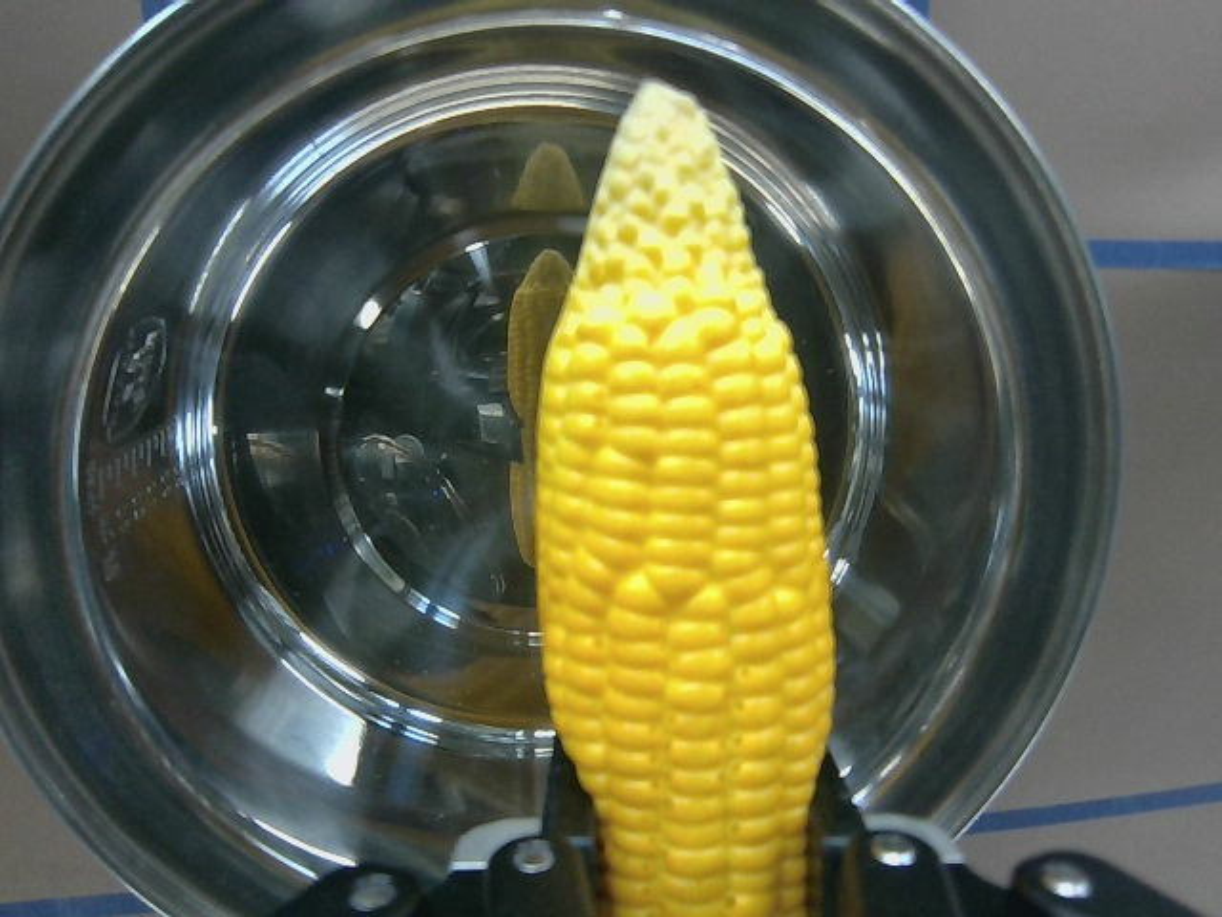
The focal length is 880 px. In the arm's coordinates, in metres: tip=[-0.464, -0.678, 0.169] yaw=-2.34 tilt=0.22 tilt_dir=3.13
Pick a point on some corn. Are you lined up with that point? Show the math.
Corn: pixel (684, 591)
Spot straight below the gripper: (587, 524)
Offset right in the picture: about -0.008 m (measured parallel to the ground, though from here the point appears right of the landing spot)
Offset up in the picture: about 0.051 m (measured parallel to the ground, though from here the point appears below the landing spot)
Picture right, in the arm's axes = (cos(yaw), sin(yaw)) = (cos(-2.34), sin(-2.34)) = (-0.696, -0.718)
Picture up, in the arm's axes = (-sin(yaw), cos(yaw)) = (0.718, -0.696)
Move = offset right * picture right + offset up * picture up = -0.008 * (-0.696, -0.718) + 0.051 * (0.718, -0.696) = (0.042, -0.030) m
Target = tip + move = (-0.464, -0.678) + (0.042, -0.030) = (-0.422, -0.708) m
Distance to move = sqrt(0.042^2 + (-0.030)^2) = 0.052 m
Lined up (within 0.02 m)? 0.052 >= 0.02, so no
